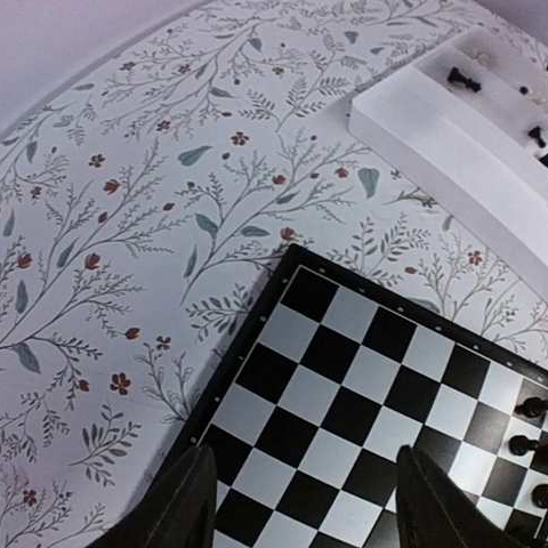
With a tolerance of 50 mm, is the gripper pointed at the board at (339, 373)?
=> no
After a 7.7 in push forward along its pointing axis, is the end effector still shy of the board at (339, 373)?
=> no
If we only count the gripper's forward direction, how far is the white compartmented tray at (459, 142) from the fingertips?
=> Around 0.316 m to go.
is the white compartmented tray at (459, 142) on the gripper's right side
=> yes
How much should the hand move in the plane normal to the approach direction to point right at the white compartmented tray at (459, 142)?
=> Move 0.154 m to the right and 0.048 m up.
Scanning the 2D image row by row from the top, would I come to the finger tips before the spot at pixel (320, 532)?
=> Yes.
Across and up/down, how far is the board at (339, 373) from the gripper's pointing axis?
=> The sideways and vertical offset from the gripper's axis to the board at (339, 373) is 0.022 m to the right and 0.085 m down.
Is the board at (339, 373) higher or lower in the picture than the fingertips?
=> In the picture, the board at (339, 373) appears higher than the fingertips.
